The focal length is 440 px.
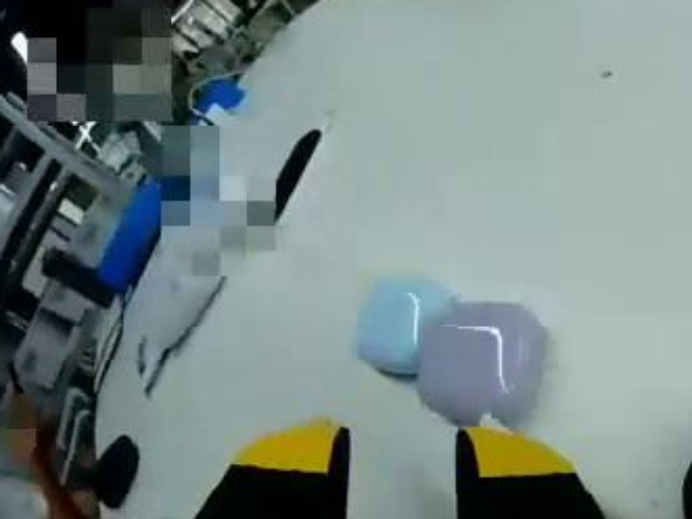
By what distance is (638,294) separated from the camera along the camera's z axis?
13.8 centimetres

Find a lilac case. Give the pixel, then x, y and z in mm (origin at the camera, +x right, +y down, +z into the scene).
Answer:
(479, 352), at (49, 35, 157)

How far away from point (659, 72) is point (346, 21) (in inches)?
26.01

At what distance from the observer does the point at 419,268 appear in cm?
24.0

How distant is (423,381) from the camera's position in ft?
0.57

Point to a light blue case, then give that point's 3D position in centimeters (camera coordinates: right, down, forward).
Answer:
(400, 323), at (2.4, 2.9, 19.9)

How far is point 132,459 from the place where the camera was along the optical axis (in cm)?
40.3

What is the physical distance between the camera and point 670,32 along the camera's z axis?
171mm

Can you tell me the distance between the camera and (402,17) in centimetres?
49.8

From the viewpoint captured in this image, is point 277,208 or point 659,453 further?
point 277,208

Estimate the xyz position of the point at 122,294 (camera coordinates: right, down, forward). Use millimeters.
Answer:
(-532, 90, 953)

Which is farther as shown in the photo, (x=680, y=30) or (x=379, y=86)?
(x=379, y=86)

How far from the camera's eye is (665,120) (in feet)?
0.51

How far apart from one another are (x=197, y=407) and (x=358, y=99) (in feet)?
1.12

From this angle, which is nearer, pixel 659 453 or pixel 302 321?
pixel 659 453

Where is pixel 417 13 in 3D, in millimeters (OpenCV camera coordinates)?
(78, -294, 466)

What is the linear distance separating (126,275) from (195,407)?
698mm

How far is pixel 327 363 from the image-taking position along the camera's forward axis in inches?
10.18

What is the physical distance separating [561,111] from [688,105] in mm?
76
